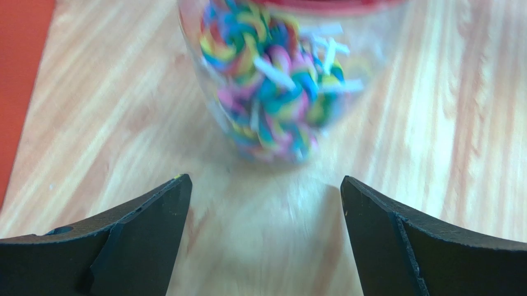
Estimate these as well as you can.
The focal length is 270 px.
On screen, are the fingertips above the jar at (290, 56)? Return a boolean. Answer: False
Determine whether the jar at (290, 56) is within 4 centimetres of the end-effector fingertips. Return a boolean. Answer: False
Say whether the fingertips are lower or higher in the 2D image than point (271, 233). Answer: Higher
